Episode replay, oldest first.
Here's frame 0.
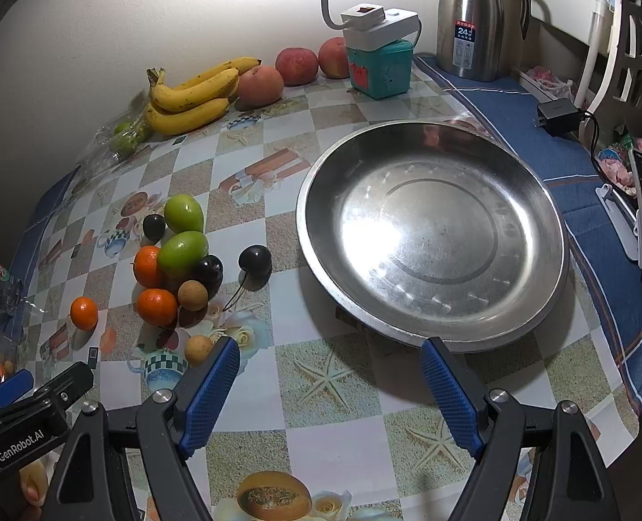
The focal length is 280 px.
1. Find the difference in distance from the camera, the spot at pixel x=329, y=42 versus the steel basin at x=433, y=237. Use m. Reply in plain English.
Roughly 0.141 metres farther from the camera.
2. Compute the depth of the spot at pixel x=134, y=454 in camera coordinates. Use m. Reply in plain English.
Looks like 0.156 metres.
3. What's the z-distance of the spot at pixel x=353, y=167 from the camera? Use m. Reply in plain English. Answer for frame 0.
The depth is 0.259 metres.
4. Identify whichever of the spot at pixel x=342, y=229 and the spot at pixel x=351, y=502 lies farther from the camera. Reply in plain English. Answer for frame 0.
Probably the spot at pixel x=342, y=229.
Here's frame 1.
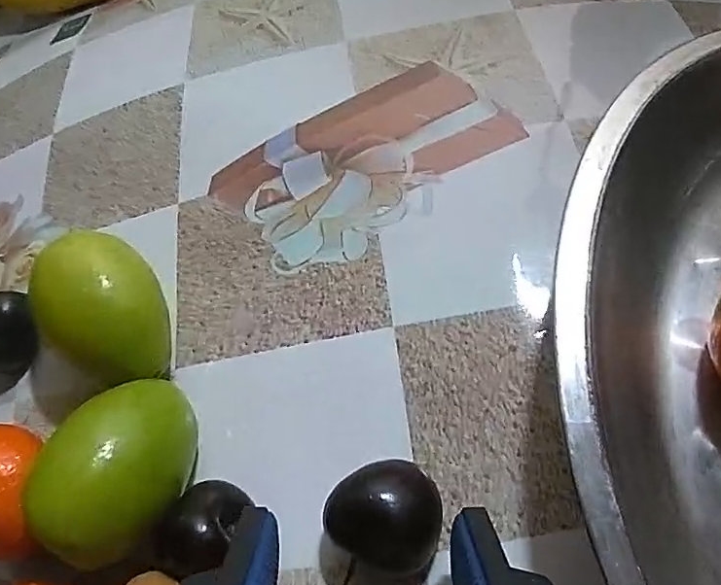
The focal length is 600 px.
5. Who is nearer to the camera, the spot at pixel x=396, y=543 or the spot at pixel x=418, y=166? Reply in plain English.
It looks like the spot at pixel x=396, y=543 is nearer.
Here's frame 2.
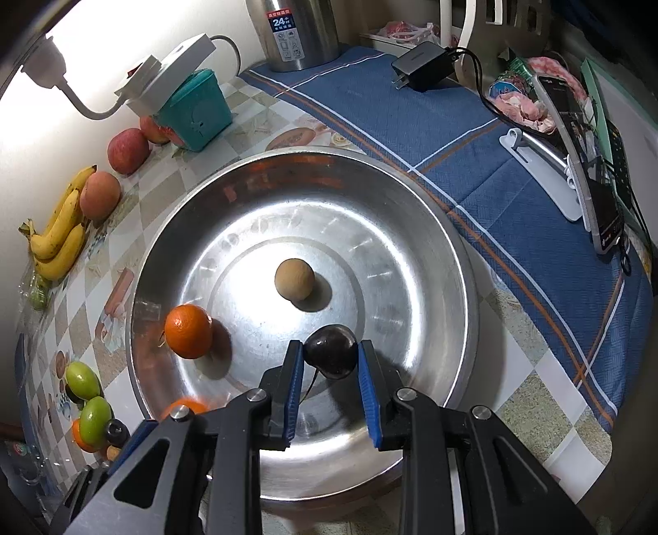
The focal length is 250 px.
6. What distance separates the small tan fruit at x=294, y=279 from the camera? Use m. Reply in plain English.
It's about 0.147 metres away.
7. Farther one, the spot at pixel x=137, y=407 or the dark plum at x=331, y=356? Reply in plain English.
That would be the spot at pixel x=137, y=407.
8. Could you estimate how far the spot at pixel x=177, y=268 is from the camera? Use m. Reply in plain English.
Close to 0.182 metres.
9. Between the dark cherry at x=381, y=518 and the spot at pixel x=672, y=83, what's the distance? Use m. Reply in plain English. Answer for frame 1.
The distance is about 0.142 metres.
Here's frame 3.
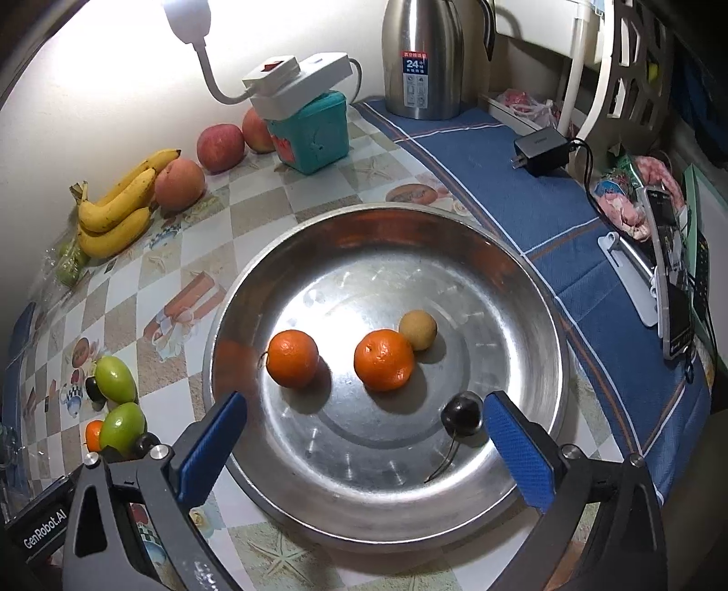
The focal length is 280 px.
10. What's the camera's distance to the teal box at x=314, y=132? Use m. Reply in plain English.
Close to 0.252 metres.
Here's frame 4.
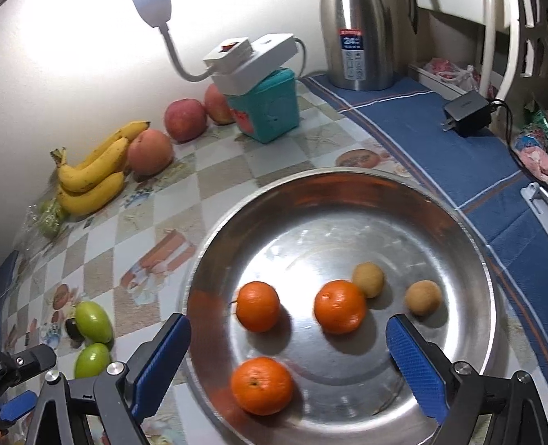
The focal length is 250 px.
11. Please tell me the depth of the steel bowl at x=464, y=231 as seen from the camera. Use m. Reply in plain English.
Approximately 0.153 metres.
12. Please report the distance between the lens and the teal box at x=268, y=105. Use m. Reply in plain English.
Around 0.287 metres.
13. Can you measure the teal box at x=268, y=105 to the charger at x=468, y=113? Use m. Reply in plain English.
It comes to 0.268 metres.
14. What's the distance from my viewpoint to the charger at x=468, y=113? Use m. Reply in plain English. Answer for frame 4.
About 0.237 metres from the camera.
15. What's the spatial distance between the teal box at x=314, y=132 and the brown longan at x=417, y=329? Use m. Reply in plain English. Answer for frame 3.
The distance is about 0.236 metres.
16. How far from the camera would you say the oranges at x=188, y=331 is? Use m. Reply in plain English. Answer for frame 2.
The oranges at x=188, y=331 sits about 0.138 metres away.
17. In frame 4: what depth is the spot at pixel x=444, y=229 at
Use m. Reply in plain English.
I'd estimate 0.169 metres.
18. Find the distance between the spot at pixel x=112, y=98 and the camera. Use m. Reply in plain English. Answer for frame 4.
0.363 metres.
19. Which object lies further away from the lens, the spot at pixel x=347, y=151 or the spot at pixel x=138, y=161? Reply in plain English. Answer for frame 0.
That would be the spot at pixel x=138, y=161.
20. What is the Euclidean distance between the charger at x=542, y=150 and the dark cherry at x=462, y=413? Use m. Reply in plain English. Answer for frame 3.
Somewhere around 0.311 metres.
